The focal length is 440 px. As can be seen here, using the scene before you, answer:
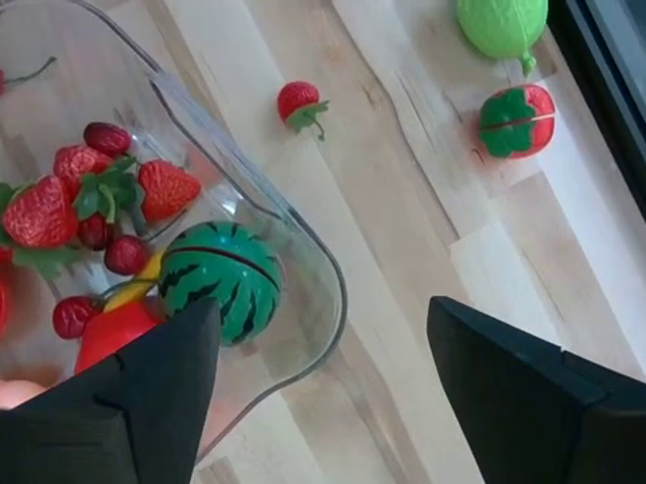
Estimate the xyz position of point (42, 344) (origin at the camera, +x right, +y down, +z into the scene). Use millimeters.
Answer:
(-156, 57, 233)

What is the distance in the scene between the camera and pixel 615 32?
0.991 feet

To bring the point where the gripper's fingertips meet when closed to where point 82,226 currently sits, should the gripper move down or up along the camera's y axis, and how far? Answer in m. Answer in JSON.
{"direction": "up", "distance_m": 0.026}

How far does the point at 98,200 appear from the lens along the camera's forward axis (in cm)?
21.5

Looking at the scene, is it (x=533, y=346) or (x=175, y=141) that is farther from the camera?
(x=175, y=141)

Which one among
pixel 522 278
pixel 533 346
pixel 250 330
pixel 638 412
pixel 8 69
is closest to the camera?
pixel 638 412

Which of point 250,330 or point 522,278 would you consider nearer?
point 250,330

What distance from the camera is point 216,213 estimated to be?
0.258 metres

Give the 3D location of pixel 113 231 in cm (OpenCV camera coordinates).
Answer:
(-11.0, -0.5, 22.3)

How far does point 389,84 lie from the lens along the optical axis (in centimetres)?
28.3

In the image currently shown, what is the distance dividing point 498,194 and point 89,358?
25.8 centimetres

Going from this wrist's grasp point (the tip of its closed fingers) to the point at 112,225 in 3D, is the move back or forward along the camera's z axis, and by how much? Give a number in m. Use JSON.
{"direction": "forward", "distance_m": 0.111}

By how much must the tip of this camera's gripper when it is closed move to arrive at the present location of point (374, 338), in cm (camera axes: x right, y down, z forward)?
(2.8, 4.1, 16.3)

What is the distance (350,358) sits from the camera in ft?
0.883

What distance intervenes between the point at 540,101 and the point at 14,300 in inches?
12.50

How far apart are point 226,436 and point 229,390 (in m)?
0.026

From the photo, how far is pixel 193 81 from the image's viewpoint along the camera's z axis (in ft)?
0.848

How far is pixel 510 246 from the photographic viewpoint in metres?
0.293

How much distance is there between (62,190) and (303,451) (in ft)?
0.647

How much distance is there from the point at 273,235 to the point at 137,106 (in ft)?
0.363

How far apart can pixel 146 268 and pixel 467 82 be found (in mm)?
232

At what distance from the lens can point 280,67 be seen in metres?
0.269

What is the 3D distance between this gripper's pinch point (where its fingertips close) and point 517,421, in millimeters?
46

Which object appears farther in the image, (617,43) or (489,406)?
(617,43)

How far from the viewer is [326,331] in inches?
10.50

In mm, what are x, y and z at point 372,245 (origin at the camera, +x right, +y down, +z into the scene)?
(30, 2, 275)

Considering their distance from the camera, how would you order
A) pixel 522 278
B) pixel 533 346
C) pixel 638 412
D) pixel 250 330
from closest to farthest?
pixel 638 412 → pixel 533 346 → pixel 250 330 → pixel 522 278
